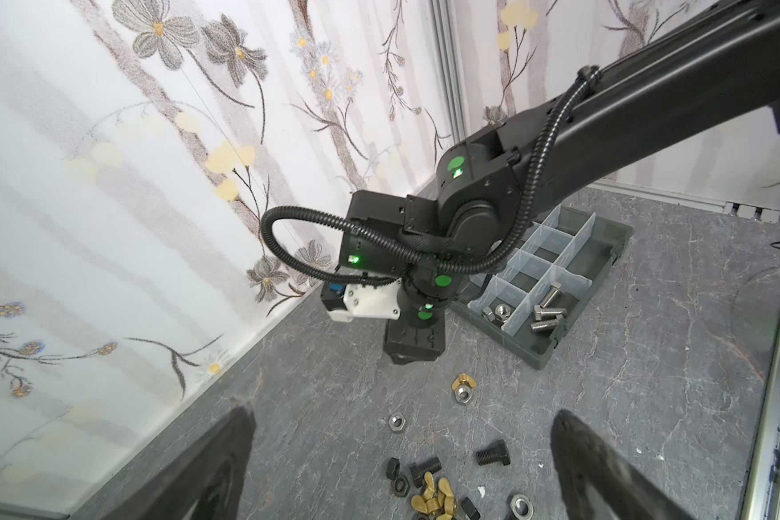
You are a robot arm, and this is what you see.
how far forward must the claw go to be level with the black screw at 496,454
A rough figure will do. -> 17 centimeters more.
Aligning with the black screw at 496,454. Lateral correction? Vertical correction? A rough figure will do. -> Just 12 centimeters to the right and 30 centimeters down.
